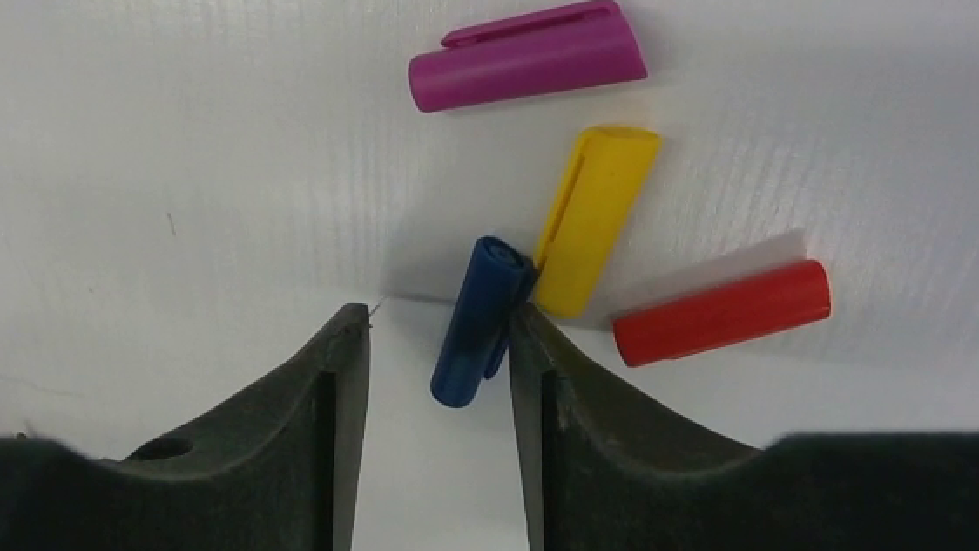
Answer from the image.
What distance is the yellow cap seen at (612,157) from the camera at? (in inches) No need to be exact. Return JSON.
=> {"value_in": 5}
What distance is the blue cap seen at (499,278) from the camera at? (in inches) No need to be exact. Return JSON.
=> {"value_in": 6}
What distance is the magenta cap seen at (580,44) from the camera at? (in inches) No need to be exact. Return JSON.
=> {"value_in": 5}
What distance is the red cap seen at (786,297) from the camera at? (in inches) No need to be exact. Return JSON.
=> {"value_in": 5}
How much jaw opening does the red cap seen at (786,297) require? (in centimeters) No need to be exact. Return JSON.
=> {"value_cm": 1}
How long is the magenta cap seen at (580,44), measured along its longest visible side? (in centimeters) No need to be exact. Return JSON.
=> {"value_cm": 4}
